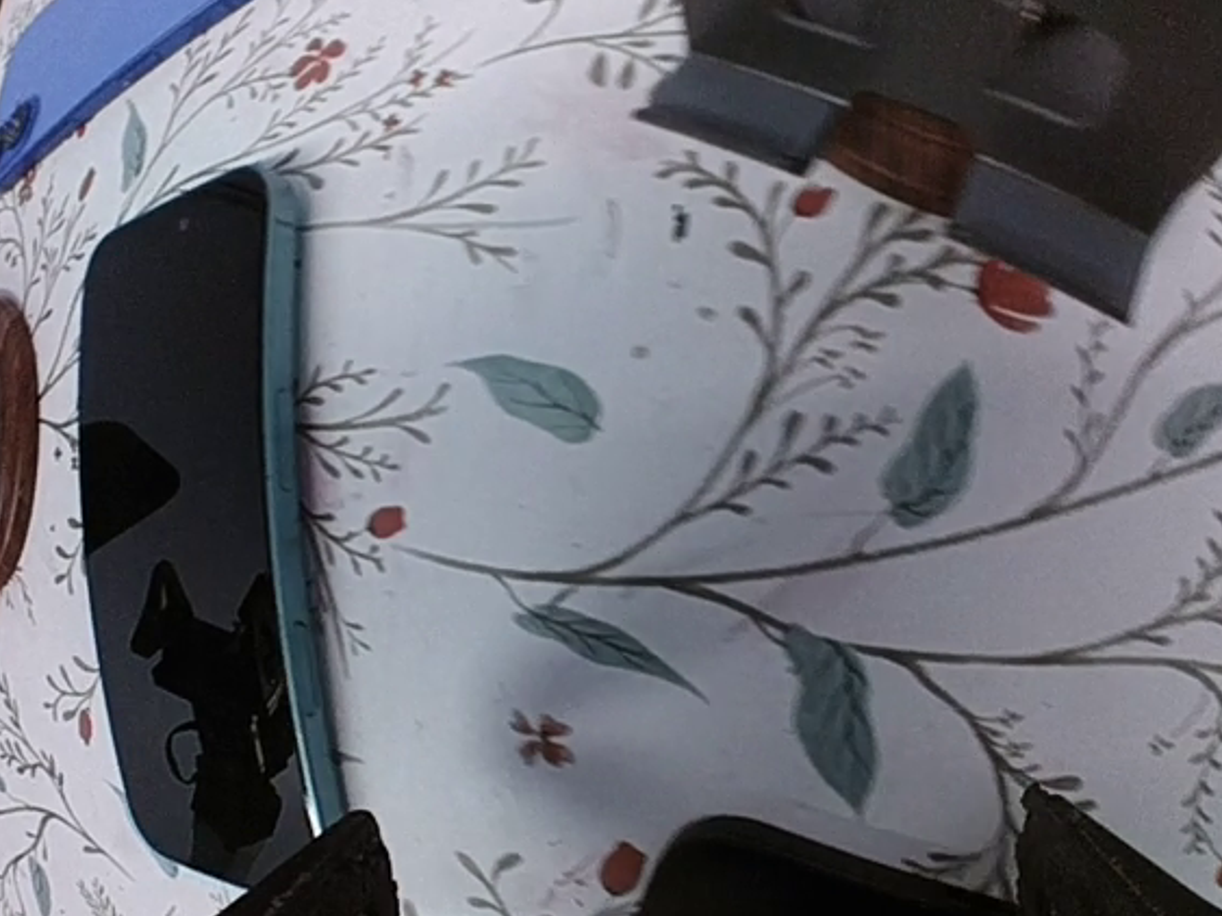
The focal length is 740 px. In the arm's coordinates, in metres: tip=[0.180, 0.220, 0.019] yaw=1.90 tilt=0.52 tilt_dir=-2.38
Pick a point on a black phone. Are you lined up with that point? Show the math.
Black phone: pixel (187, 346)
Where the gripper would land: (716, 834)
Gap right in the picture: about -0.102 m
Gap up in the picture: about 0.080 m
Picture right, in the arm's axes = (cos(yaw), sin(yaw)) = (cos(1.90), sin(1.90)) = (-0.323, 0.946)
Picture up, in the arm's axes = (-sin(yaw), cos(yaw)) = (-0.946, -0.323)
Move = gap right * picture right + gap up * picture up = -0.102 * (-0.323, 0.946) + 0.080 * (-0.946, -0.323) = (-0.043, -0.122) m
New position = tip + move = (0.180, 0.220) + (-0.043, -0.122) = (0.137, 0.098) m
Length of the move = sqrt((-0.043)^2 + (-0.122)^2) = 0.129 m
Lined up (within 0.02 m)? 0.129 >= 0.02, so no
